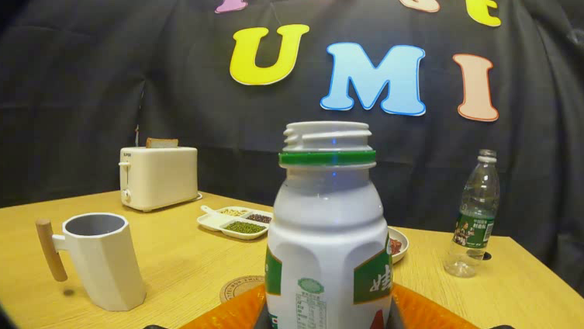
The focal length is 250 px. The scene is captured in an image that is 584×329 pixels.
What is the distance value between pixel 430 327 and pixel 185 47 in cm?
145.9

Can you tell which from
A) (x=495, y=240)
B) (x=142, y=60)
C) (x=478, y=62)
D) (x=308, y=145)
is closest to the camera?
(x=308, y=145)

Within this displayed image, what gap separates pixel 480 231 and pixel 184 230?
54.9cm

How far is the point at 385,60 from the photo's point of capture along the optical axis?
30.61 inches

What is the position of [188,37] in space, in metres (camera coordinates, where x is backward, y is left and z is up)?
(-1.129, 0.587, 0.784)

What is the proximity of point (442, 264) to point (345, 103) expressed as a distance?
2.129 ft

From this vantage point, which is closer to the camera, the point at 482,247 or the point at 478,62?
the point at 482,247

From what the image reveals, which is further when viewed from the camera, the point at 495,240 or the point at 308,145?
the point at 495,240

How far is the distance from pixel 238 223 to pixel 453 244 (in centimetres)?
41.1

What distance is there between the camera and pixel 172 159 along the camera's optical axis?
68.6 centimetres

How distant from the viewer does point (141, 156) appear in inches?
23.19

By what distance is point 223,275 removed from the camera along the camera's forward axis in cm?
31.1

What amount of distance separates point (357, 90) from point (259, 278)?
2.414 ft

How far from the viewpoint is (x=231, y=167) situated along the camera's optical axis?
3.201 feet

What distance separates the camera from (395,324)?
83 mm

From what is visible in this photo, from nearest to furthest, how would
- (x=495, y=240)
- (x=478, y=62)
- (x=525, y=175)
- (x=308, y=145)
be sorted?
(x=308, y=145) → (x=495, y=240) → (x=525, y=175) → (x=478, y=62)

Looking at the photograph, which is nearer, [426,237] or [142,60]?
[426,237]

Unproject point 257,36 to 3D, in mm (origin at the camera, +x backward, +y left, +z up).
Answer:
(-968, 172, 632)

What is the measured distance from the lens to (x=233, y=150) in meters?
0.975

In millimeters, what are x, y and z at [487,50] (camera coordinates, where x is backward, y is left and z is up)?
(-638, -685, 516)

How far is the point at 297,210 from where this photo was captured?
92 millimetres

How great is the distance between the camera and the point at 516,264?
291 millimetres
